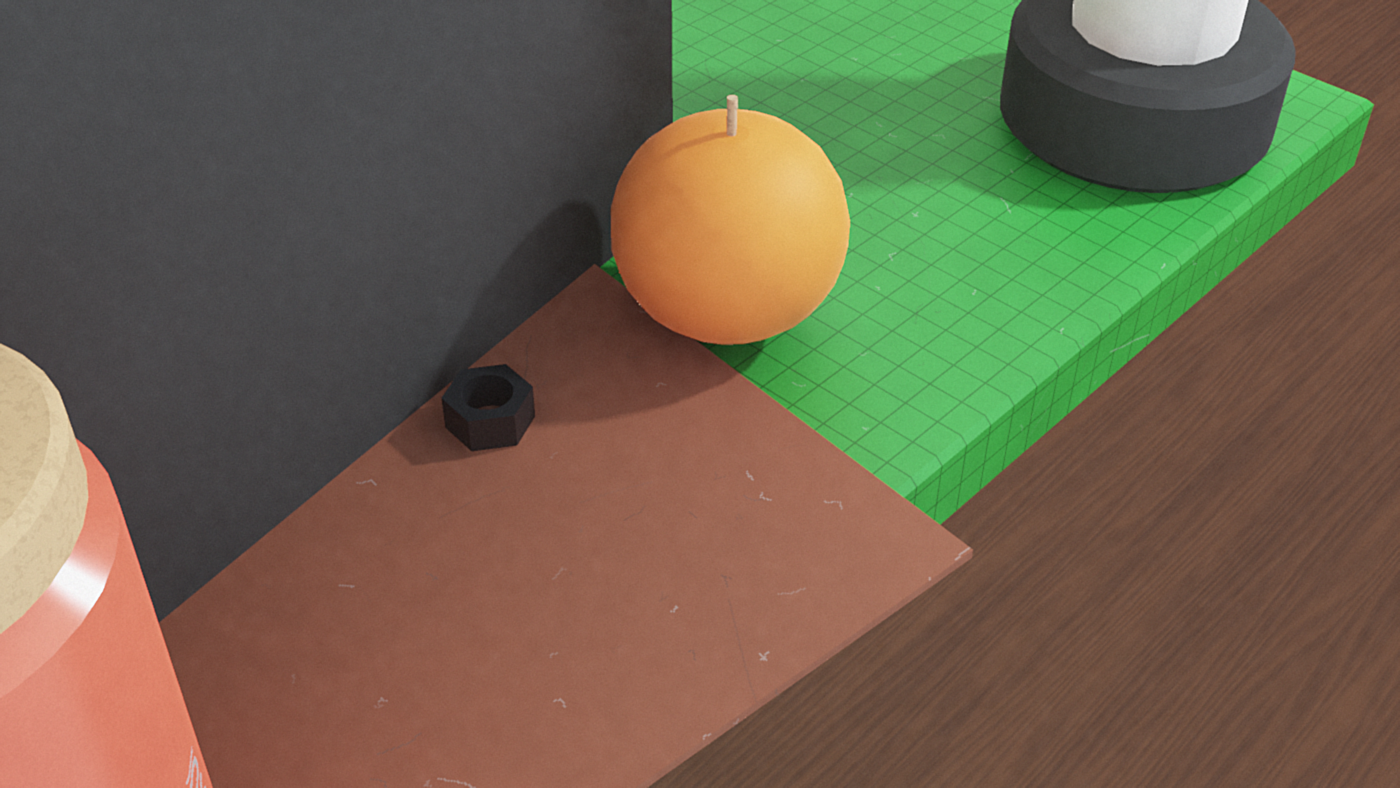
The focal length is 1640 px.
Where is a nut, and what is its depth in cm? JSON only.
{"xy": [488, 393], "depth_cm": 40.6}
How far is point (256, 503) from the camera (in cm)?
36.8
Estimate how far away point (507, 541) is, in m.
0.37
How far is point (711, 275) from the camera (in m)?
0.39
